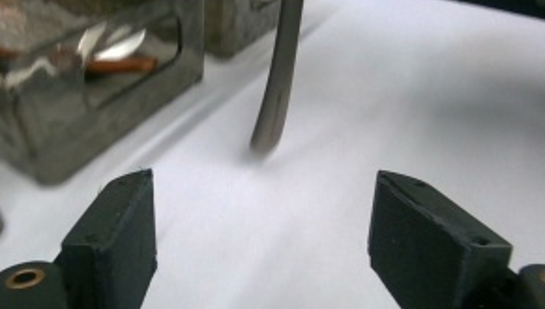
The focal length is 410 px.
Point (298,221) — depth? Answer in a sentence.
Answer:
From the viewpoint of this photo, point (298,221) is 216 mm away.
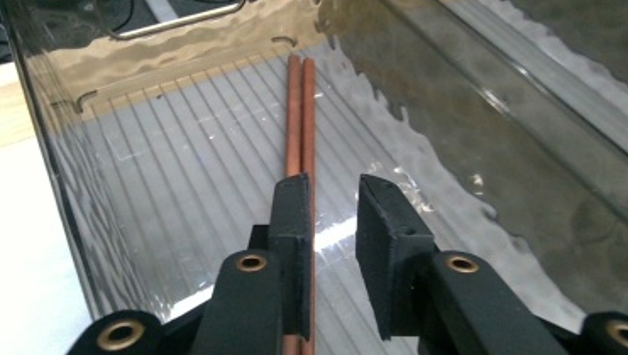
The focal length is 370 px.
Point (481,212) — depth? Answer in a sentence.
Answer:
From the viewpoint of this photo, point (481,212) is 187 mm away.
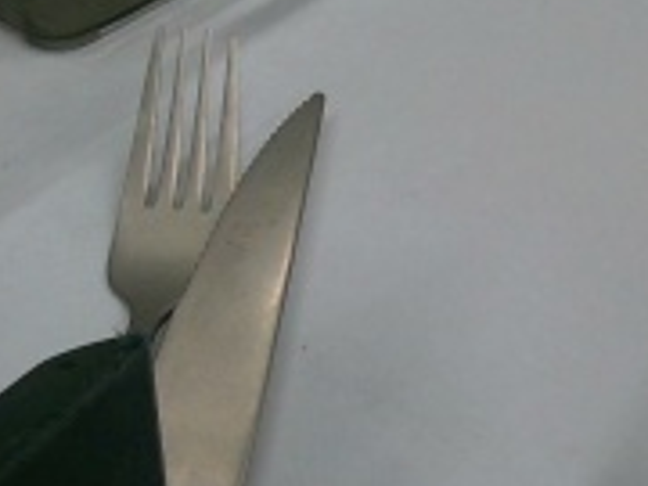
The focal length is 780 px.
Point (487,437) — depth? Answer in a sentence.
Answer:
From the viewpoint of this photo, point (487,437) is 143 mm away.
